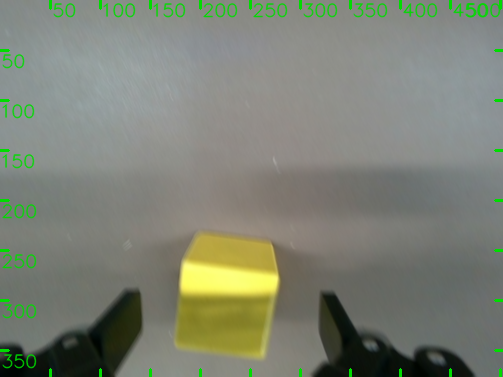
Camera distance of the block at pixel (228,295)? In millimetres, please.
156 mm.
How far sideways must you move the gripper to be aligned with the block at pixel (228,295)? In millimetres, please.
Left by 2 mm.
